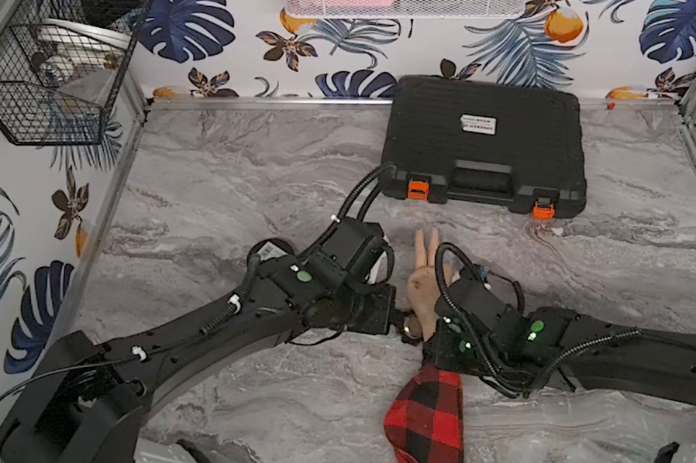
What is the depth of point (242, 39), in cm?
116.6
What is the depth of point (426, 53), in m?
1.19
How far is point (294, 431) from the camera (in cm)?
83.2
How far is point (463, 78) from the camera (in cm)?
123.7
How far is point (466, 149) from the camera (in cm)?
108.9
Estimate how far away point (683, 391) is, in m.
0.50
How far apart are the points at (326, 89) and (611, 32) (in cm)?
59.7
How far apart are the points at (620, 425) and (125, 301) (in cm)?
79.6
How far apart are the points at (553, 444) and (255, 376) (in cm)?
44.5
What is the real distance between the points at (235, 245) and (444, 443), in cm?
48.4
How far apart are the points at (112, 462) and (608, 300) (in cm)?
77.7
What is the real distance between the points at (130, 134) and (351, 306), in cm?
78.8
